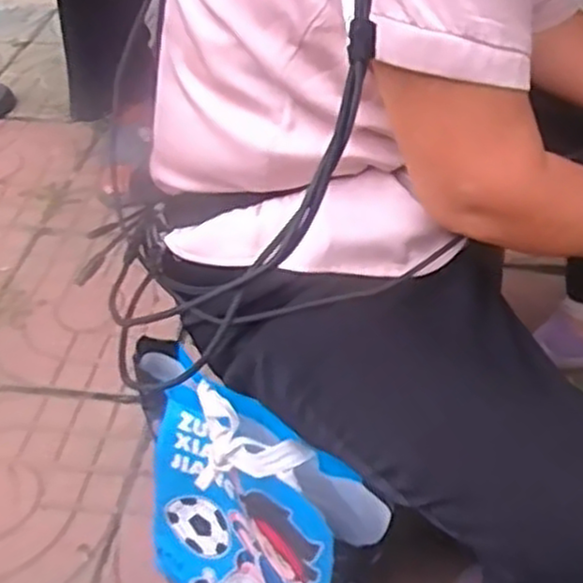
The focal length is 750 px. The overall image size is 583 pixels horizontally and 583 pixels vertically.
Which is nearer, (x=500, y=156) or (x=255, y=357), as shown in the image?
(x=500, y=156)

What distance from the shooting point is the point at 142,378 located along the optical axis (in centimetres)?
76.9

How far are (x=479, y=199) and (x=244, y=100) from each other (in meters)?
0.198

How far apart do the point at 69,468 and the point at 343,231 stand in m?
0.589

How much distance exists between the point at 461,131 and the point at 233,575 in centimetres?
54.9

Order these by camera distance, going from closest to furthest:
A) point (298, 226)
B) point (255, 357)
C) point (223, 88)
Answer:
point (298, 226) → point (223, 88) → point (255, 357)

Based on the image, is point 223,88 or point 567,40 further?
point 567,40

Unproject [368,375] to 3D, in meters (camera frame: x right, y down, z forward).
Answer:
(0.060, 0.061, 0.572)

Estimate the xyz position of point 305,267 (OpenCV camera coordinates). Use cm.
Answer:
(1.2, -2.1, 59.6)

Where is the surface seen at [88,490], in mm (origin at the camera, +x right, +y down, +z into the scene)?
(-244, 237, 982)

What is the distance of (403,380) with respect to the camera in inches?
22.11

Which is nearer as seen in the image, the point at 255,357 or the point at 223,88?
the point at 223,88

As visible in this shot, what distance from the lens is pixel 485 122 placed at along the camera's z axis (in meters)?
0.478

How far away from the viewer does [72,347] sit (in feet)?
3.669

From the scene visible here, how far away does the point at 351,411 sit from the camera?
1.882 ft

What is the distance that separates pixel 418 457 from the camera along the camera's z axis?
0.546m

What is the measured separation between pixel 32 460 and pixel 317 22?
0.732 m

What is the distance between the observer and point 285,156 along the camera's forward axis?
0.572m

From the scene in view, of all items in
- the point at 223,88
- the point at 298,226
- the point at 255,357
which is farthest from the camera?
the point at 255,357

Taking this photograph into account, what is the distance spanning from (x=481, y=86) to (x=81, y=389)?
30.60 inches

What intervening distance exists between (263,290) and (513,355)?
7.82 inches

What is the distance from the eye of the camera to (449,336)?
1.840ft

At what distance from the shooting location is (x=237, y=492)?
0.756 meters
